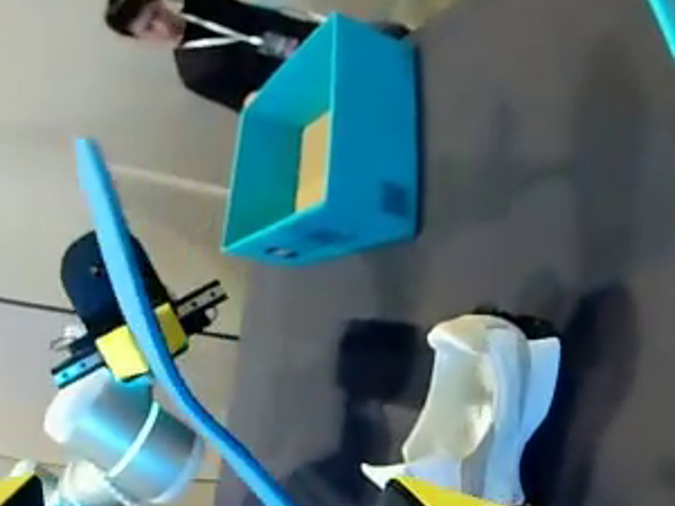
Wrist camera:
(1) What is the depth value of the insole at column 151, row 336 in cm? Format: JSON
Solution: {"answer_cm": 18.1}
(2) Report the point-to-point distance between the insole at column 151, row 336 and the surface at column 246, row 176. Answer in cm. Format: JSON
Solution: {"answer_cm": 73.6}
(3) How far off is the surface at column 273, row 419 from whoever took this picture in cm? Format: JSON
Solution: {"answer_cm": 83.7}
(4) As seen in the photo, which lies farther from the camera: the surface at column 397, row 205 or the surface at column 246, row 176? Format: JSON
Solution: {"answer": "surface at column 246, row 176"}
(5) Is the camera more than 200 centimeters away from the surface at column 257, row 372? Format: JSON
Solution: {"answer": false}
